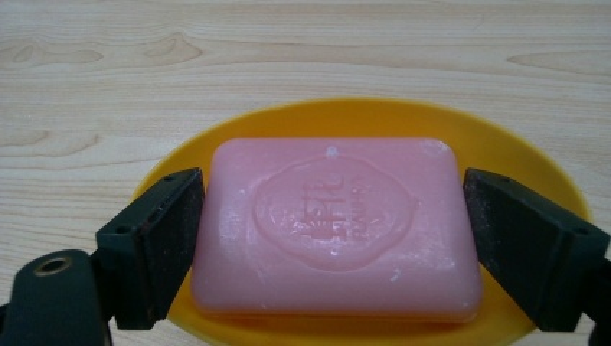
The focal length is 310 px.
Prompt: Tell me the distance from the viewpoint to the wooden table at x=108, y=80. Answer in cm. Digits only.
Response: 19.0

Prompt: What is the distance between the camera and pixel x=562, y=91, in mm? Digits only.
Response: 155

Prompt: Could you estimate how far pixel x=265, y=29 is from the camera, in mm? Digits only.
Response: 192

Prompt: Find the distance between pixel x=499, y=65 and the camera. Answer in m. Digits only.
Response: 0.165

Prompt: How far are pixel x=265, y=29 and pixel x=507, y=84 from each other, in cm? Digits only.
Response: 13.9

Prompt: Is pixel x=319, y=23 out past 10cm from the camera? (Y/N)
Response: Y

